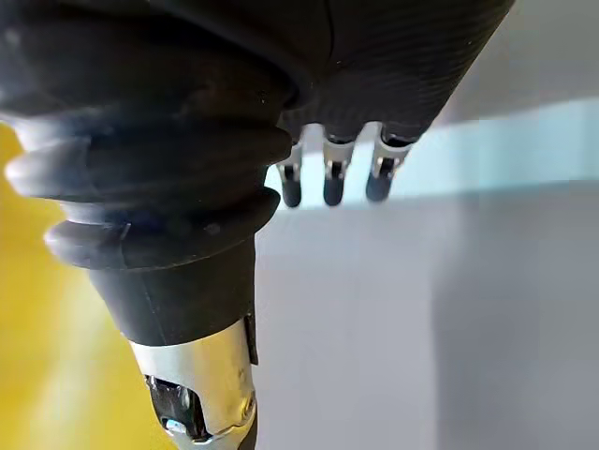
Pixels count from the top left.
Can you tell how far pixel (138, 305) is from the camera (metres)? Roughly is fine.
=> 0.08 m
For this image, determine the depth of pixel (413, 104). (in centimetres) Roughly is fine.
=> 9 cm
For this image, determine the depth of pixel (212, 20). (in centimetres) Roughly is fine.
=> 7 cm
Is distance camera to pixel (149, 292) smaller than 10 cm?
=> yes
